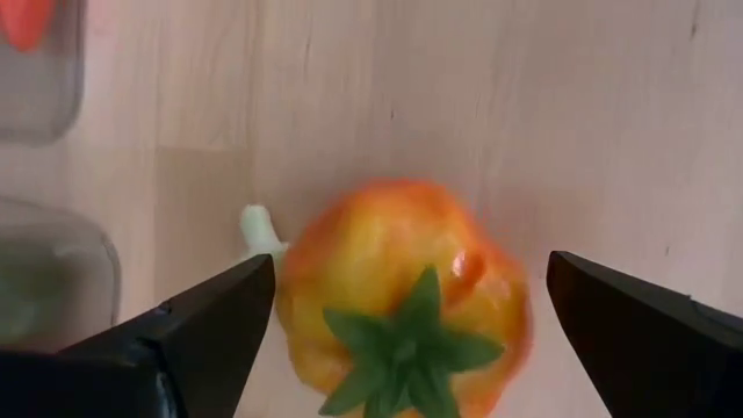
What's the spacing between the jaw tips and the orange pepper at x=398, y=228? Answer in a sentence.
The orange pepper at x=398, y=228 lies roughly 19 millimetres from the fingertips.

